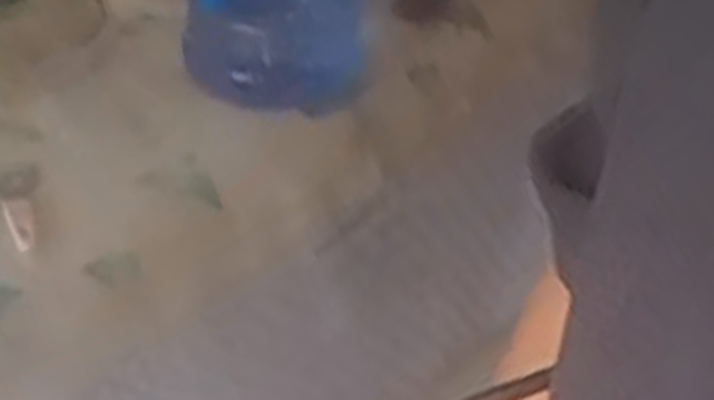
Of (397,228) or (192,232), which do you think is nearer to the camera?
(192,232)

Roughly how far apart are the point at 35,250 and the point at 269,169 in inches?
12.06

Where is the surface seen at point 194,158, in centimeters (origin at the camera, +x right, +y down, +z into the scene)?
(-17.3, -4.5, 144.5)

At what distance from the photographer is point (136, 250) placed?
51.95 inches

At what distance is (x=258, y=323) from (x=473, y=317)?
0.442 metres

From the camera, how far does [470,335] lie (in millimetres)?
1903

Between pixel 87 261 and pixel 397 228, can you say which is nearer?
pixel 87 261

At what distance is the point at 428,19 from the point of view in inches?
71.57

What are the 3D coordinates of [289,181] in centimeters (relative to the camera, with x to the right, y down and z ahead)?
(-7.3, -2.0, 147.2)

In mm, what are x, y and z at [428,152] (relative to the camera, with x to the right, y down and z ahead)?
(91, -61, 1777)

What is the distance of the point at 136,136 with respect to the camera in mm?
1512

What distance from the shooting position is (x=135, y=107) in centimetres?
159.4

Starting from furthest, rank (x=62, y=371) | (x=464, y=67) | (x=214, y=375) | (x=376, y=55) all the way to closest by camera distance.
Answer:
(x=464, y=67), (x=376, y=55), (x=214, y=375), (x=62, y=371)

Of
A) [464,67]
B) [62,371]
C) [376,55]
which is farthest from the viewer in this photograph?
[464,67]

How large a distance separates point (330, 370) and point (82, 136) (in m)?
0.446

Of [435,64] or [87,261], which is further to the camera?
[435,64]

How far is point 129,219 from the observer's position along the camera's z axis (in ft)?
4.359

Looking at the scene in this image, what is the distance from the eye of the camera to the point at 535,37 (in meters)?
1.999

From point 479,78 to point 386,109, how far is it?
244 mm

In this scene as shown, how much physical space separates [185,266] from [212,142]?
18.2cm

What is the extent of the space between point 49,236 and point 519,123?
84.6 centimetres

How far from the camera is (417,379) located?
183.9 cm

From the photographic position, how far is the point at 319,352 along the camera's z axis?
168.5 centimetres
